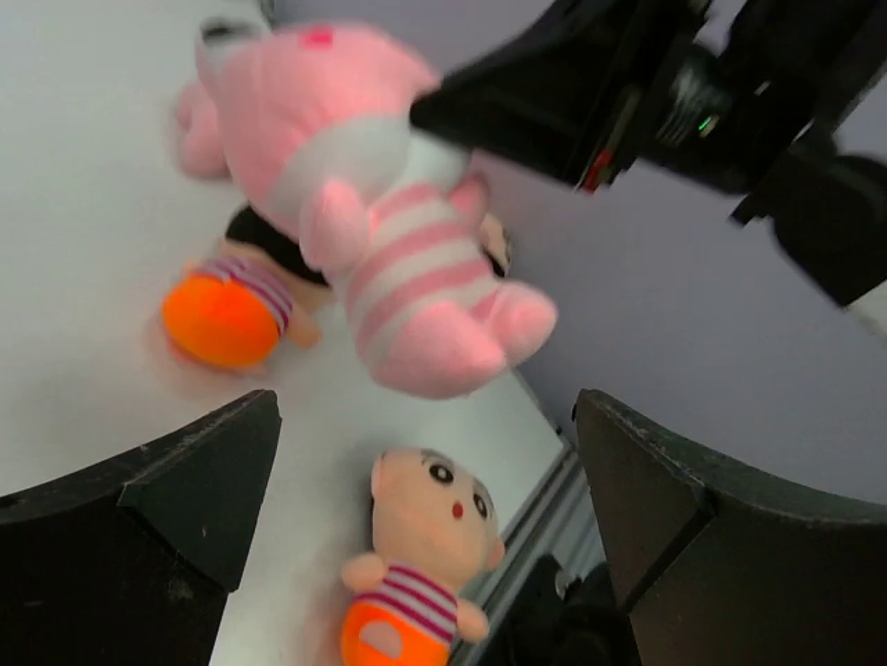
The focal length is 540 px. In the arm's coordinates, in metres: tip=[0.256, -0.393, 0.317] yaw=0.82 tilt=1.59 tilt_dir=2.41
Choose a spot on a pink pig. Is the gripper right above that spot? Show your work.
Pink pig: pixel (300, 110)
Where the gripper would land: (135, 617)
Gap right in the image: about -0.055 m (measured in the arm's xy plane; from this camera angle, the point appears right of the landing spot)
Gap up in the image: about 0.115 m
Image right, in the arm's axes = (cos(yaw), sin(yaw)) = (cos(0.82), sin(0.82)) = (0.682, 0.731)
Image up, in the arm's axes = (-sin(yaw), cos(yaw)) = (-0.731, 0.682)
Move = gap right * image right + gap up * image up = -0.055 * (0.682, 0.731) + 0.115 * (-0.731, 0.682) = (-0.122, 0.038) m
Target = tip + move = (0.256, -0.393) + (-0.122, 0.038) = (0.134, -0.355) m
Distance to move = sqrt((-0.122)^2 + 0.038^2) = 0.128 m
Lined up (within 0.02 m)? 0.128 >= 0.02, so no
